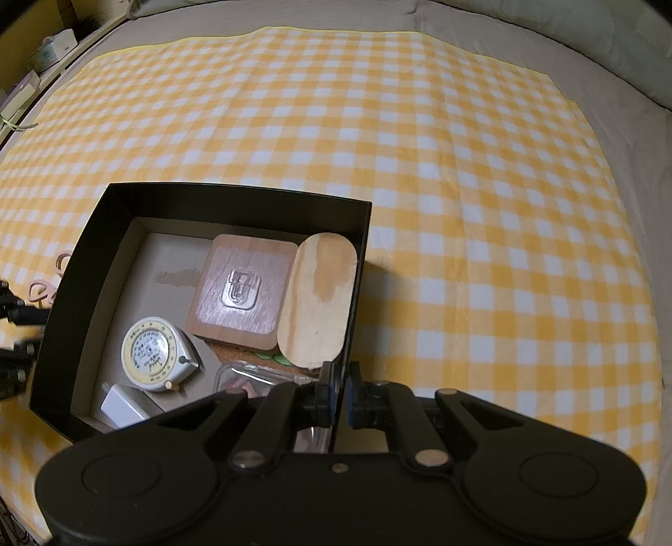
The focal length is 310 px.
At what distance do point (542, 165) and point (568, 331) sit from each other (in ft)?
0.628

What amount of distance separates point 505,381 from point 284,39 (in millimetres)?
539

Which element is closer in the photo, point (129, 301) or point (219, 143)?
point (129, 301)

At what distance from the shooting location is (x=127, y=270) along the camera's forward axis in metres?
0.225

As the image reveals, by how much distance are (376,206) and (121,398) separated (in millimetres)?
239

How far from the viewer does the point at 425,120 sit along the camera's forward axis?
291 millimetres

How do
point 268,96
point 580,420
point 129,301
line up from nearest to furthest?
1. point 580,420
2. point 129,301
3. point 268,96

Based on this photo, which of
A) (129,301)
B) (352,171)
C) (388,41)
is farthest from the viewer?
(388,41)

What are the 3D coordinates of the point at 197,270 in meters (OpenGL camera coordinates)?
(-0.117, 0.024, -0.227)

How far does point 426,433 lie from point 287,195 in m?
0.154

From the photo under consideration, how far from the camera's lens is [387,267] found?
0.234 meters

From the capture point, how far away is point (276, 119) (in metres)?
0.291

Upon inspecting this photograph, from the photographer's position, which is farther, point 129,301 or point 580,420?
point 129,301

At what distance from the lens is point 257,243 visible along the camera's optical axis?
0.682 feet

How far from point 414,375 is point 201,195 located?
188 millimetres

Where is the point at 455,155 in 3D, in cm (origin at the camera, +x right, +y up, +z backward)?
(10.8, 14.4, -27.5)

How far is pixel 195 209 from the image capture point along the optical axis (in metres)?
0.201

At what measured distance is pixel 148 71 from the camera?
0.346 meters

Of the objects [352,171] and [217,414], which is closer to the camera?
[217,414]

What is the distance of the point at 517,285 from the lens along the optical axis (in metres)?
0.228

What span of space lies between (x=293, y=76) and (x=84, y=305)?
1.149 ft

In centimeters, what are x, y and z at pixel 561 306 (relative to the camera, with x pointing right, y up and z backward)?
(17.9, -0.4, -22.0)

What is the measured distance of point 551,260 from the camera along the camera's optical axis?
0.770ft
